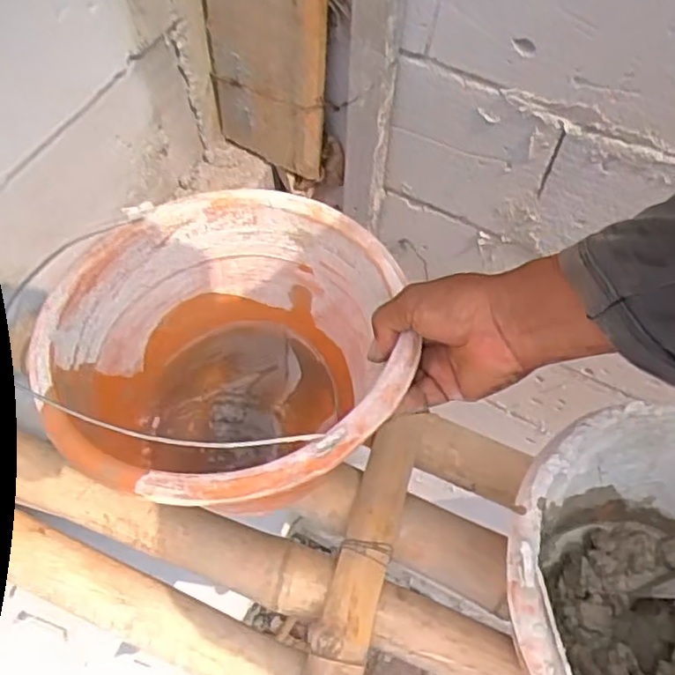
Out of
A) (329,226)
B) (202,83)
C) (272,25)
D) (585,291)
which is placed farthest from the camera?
(202,83)

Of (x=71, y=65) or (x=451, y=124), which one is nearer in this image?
(x=71, y=65)

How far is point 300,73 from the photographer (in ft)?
2.386

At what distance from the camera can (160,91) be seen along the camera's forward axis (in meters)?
0.739

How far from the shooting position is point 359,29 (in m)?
0.619

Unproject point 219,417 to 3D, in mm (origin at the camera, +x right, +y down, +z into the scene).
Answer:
(-101, 68, 580)

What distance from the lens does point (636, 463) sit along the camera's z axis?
0.520 metres

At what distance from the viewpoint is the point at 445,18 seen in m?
0.625

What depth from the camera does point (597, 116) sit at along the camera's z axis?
24.68 inches

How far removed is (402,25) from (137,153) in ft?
1.031

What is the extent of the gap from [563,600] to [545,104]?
44.2 cm

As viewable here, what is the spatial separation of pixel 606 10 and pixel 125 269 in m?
0.431

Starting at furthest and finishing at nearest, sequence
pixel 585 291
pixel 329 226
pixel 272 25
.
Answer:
pixel 272 25 > pixel 329 226 > pixel 585 291

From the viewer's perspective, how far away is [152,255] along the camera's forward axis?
1.756 feet

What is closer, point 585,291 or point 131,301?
point 585,291

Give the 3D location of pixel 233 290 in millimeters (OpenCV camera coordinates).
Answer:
(-90, -41, 592)

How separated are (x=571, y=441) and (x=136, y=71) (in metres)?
0.544

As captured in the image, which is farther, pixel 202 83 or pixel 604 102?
pixel 202 83

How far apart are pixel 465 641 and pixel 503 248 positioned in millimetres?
467

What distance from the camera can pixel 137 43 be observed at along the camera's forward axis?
66.4 centimetres

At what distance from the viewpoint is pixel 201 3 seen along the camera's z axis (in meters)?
0.721

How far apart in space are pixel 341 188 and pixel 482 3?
0.341 metres

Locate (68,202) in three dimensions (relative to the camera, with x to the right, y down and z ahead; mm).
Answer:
(-271, -136, 682)
